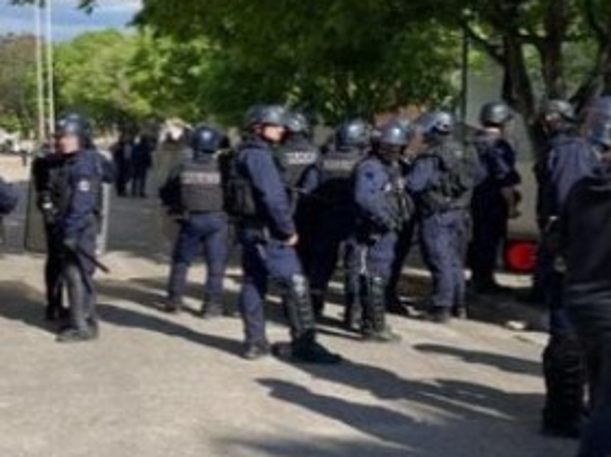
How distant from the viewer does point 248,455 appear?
588 centimetres

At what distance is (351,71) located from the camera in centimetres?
2075

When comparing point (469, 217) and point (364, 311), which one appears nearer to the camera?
point (364, 311)

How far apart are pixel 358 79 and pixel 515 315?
11602 mm

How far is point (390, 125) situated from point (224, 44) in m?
8.79

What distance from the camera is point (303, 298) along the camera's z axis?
813 cm

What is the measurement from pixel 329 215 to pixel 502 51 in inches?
281

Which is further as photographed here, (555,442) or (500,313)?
(500,313)

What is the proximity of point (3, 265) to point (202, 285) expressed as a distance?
2.78m

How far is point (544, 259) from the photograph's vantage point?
22.1 ft

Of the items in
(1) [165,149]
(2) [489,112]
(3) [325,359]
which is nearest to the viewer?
(3) [325,359]

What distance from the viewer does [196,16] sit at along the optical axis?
14.5 m

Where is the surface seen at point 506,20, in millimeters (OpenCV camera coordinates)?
(2489, -2595, 14839)

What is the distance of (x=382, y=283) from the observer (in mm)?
9347

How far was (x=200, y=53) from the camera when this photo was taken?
115ft

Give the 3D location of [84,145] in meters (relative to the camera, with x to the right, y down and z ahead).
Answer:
(-1.73, -0.65, 8.86)

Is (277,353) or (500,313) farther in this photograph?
(500,313)

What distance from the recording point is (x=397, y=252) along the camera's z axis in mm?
10593

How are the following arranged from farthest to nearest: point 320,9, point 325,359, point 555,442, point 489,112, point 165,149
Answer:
1. point 165,149
2. point 320,9
3. point 489,112
4. point 325,359
5. point 555,442

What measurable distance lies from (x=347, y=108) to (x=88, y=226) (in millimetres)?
16176

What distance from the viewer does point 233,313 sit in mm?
10309

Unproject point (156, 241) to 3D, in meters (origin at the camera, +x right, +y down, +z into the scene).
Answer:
(-2.20, 0.19, 16.86)

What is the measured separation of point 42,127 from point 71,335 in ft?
170
